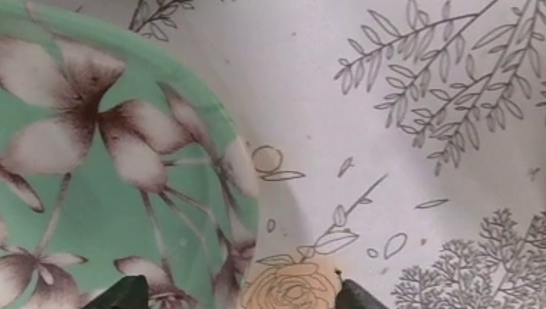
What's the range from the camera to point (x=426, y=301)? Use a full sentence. From the viewpoint of this photo, point (x=426, y=301) is 17.8 cm away.
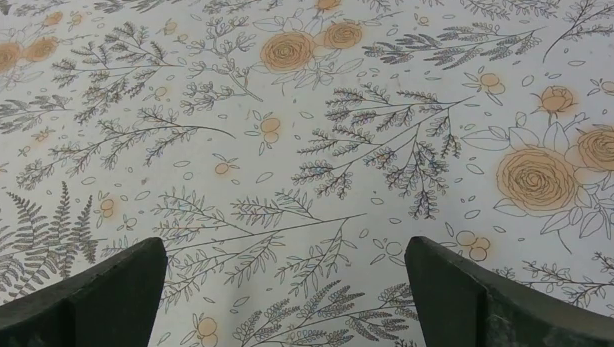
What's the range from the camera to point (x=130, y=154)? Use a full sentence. From the viewpoint of this photo, point (x=130, y=154) is 28.9 cm away.
